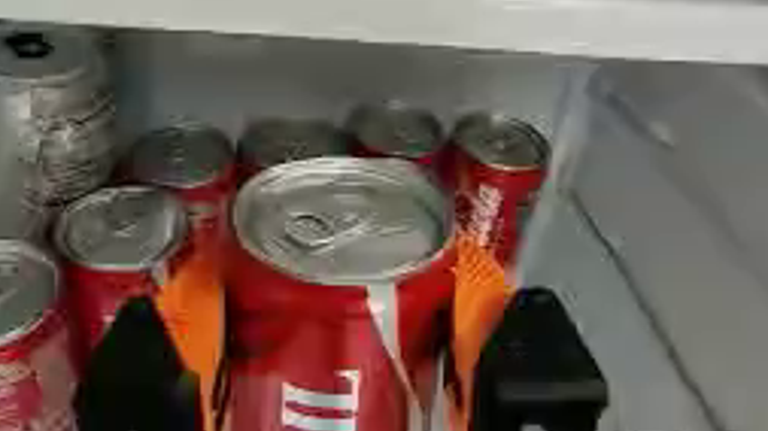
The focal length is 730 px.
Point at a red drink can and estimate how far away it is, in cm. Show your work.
Position in the image: (387, 128)
Edges: (351, 121), (445, 143)
Size in pixels = sqrt((445 - 351)^2 + (143 - 121)^2) = 97 px
Real size: about 5.2 cm
Distance from the camera = focal length * real size / size in pixels = 730 * 5.2 / 97 = 39.1 cm
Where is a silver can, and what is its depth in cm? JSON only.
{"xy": [37, 86], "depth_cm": 28.9}
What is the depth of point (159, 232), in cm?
29.6
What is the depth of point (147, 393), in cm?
13.0
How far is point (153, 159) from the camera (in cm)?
34.1
